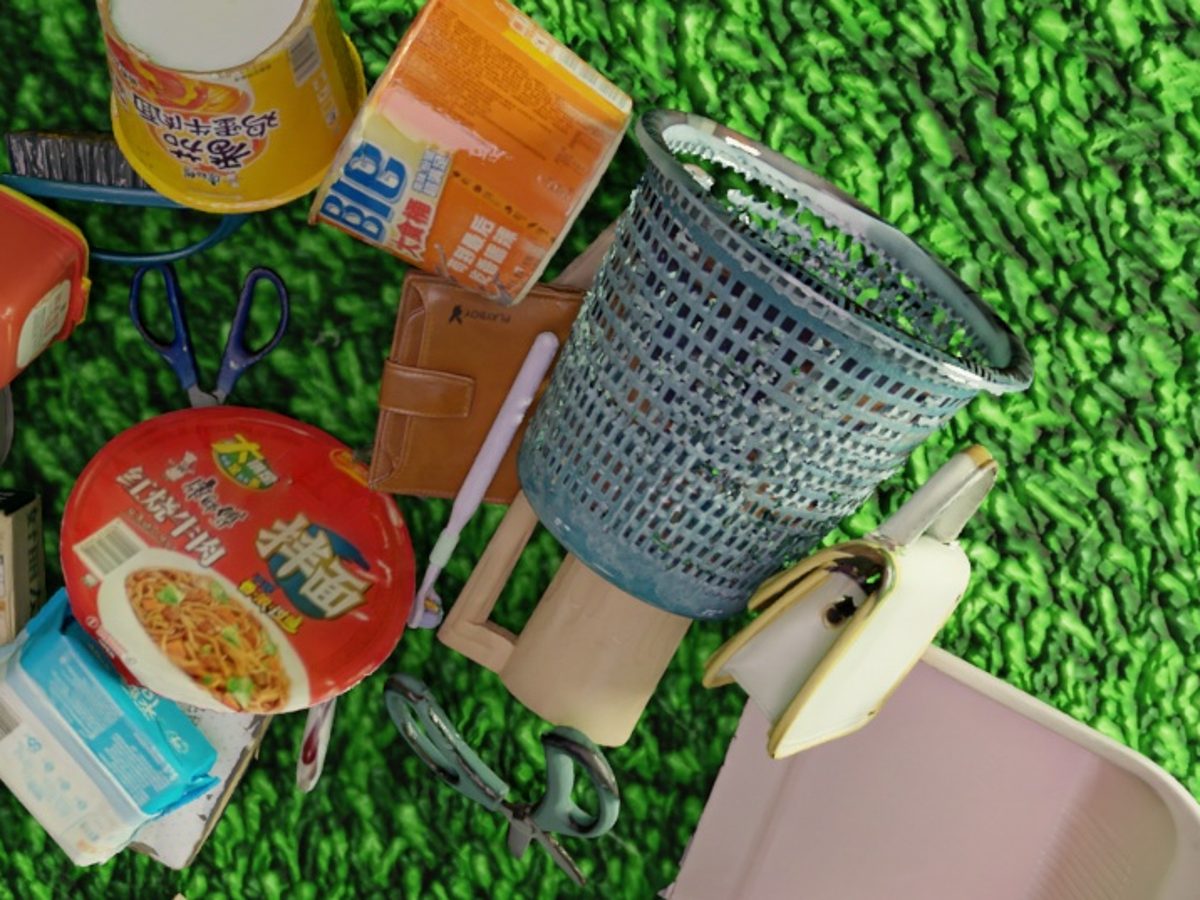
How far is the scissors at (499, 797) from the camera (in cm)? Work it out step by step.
Opposite edges: (384, 705), (619, 814)
True size parallel to the image plane ≈ 14.7 cm
Apparent size = √((619 - 384)² + (814 - 705)²) = 259 px
Focal length ≈ 1540 px
Depth = focal length × true size / apparent size = 1540 × 14.7 / 259 = 87.4 cm
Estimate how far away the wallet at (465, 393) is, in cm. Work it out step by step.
Opposite edges: (547, 284), (494, 504)
True size parallel to the image plane ≈ 12.5 cm
Apparent size = √((547 - 494)² + (504 - 284)²) = 226 px
Depth = focal length × true size / apparent size = 1540 × 12.5 / 226 = 85.2 cm
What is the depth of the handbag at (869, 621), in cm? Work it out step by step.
Opposite edges: (998, 468), (757, 709)
True size parallel to the image plane ≈ 17.4 cm
Apparent size = √((998 - 757)² + (709 - 468)²) = 341 px
Depth = focal length × true size / apparent size = 1540 × 17.4 / 341 = 78.6 cm
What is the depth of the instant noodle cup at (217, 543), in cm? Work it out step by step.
Opposite edges: (60, 561), (415, 561)
True size parallel to the image plane ≈ 19.5 cm
Apparent size = 415 - 60 = 355 px
Depth = focal length × true size / apparent size = 1540 × 19.5 / 355 = 84.6 cm
